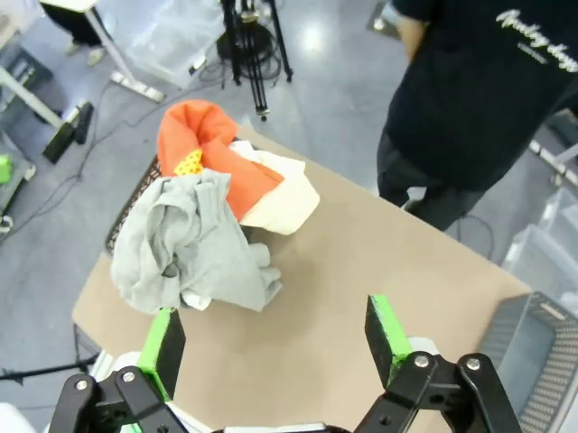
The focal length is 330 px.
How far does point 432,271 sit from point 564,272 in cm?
146.8

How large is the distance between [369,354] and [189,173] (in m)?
0.466

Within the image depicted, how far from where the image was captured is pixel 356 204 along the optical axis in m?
0.665

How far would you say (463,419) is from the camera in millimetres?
79

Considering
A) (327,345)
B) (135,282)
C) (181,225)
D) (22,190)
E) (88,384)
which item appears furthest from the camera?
(22,190)

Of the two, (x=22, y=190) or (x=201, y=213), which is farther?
(x=22, y=190)

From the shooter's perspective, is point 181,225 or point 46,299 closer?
point 181,225

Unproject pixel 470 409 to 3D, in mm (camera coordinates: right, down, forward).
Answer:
(54, 56, 76)

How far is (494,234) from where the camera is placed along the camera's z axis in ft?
4.934

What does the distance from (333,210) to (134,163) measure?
1.431 m

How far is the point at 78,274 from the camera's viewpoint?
1546 mm

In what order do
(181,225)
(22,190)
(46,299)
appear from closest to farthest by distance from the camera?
(181,225), (46,299), (22,190)

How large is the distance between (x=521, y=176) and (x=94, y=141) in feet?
8.488

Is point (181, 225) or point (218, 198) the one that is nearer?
point (181, 225)

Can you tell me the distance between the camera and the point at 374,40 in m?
1.825

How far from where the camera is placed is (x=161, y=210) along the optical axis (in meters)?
0.437

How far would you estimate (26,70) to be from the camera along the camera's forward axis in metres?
1.892

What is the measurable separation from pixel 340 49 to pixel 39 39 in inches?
111.48

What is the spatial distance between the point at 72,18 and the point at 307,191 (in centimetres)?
227.2

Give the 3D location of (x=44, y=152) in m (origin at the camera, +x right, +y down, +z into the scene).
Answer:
(-1.583, -0.461, 1.669)

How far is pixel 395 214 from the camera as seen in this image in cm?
65.5

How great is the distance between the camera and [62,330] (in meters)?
1.471

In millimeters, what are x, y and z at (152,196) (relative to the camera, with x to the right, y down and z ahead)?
(-197, -40, 444)
